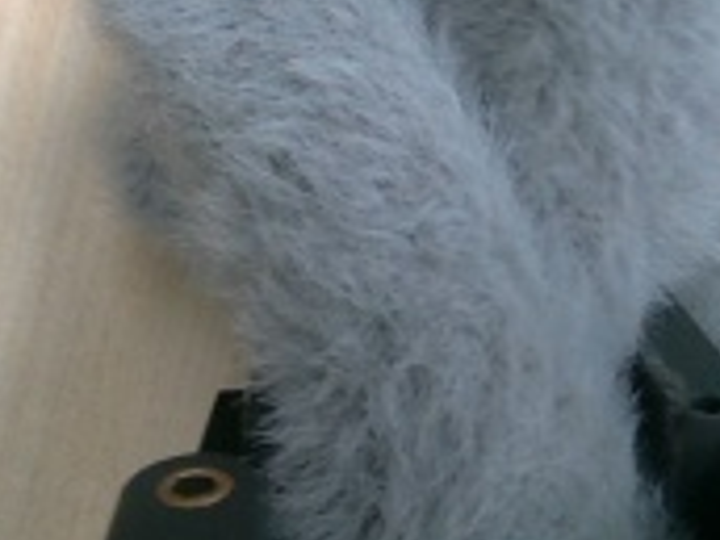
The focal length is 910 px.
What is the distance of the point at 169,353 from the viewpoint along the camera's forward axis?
121mm

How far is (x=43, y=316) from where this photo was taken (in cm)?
11.7

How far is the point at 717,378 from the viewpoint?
8.3 centimetres

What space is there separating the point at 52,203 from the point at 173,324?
0.075 feet

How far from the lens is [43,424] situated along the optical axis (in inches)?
4.48

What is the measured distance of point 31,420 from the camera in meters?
0.11

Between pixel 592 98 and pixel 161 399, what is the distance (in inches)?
2.62

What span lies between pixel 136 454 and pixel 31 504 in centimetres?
1.4

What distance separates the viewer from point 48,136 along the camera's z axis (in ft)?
0.41

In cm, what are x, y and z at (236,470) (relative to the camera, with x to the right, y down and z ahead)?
(-1.0, 1.7, 7.4)

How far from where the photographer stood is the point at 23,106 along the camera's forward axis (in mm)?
124

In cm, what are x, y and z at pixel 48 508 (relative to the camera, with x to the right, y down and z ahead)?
(-3.8, 2.9, 11.1)

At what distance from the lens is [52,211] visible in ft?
0.40

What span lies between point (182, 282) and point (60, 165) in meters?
0.02

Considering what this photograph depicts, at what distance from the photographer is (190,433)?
4.67 inches

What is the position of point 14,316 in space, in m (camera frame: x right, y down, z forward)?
(-0.044, 0.006, 0.116)
